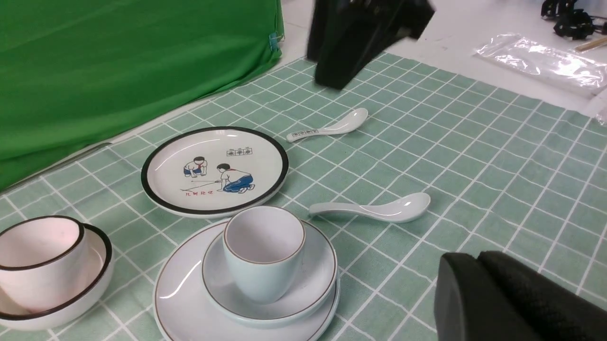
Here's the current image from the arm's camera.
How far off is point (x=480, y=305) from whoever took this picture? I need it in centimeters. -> 9.0 cm
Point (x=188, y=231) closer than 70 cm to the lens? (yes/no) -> Yes
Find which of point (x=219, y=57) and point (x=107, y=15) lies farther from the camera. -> Point (x=219, y=57)
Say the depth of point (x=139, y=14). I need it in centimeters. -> 62.4 cm
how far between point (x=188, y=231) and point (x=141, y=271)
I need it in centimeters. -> 6.9 cm
